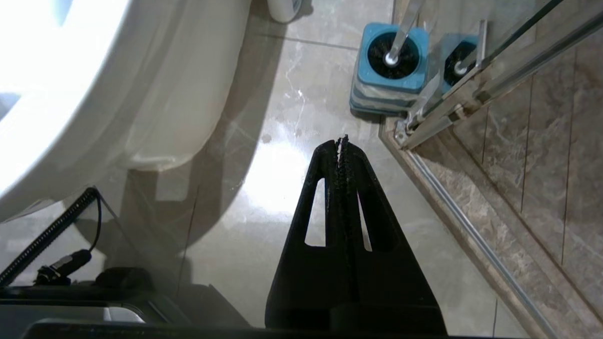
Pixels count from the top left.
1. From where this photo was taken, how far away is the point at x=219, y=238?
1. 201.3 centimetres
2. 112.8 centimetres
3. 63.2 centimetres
3
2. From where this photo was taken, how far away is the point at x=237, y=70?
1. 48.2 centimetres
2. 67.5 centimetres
2
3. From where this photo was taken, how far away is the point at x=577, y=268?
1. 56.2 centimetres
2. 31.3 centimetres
1
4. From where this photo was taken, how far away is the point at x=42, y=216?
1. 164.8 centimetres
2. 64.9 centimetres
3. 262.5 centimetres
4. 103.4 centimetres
2
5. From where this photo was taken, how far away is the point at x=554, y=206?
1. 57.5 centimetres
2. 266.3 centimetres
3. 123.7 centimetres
1
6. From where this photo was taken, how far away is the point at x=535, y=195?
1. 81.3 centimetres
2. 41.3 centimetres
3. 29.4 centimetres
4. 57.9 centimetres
4
